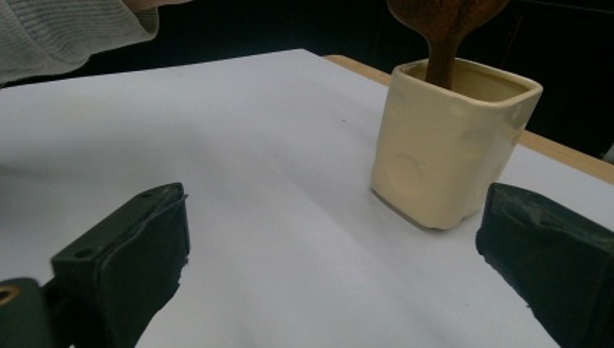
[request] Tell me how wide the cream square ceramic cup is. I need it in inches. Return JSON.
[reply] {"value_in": 3.8}
